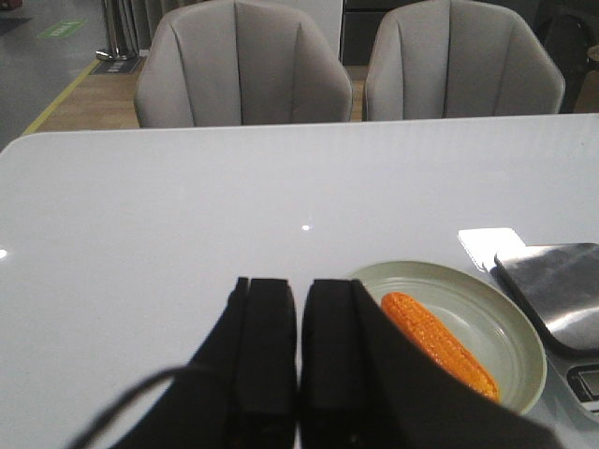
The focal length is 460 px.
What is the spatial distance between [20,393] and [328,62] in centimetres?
86.9

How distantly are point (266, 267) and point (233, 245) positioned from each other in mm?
58

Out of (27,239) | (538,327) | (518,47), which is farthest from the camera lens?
(518,47)

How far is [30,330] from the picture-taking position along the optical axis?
1.473 feet

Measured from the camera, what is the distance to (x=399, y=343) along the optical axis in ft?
0.274

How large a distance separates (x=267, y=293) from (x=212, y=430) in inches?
1.69

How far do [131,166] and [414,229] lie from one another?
0.442 meters

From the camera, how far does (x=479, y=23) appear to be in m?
1.130

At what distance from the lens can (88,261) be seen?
0.537 metres

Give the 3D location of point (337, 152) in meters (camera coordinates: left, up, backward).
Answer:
(-0.063, 0.087, -0.779)

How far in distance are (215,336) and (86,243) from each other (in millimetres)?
535

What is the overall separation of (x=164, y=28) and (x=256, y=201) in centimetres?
58.2

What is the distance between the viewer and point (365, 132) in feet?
2.787

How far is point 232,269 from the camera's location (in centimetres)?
52.7

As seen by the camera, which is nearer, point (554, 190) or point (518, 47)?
point (554, 190)

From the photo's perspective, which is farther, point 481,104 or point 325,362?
point 481,104

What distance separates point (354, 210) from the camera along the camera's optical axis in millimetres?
634

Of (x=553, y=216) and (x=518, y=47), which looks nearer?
(x=553, y=216)

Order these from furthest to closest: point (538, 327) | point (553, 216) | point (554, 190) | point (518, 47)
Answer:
1. point (518, 47)
2. point (554, 190)
3. point (553, 216)
4. point (538, 327)

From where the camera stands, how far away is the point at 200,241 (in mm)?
571

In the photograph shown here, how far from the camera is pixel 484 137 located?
833 mm

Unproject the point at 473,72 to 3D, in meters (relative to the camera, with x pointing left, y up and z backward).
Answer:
(-0.431, 0.328, -1.153)

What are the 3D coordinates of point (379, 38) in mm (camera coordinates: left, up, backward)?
(-190, 396, -1107)
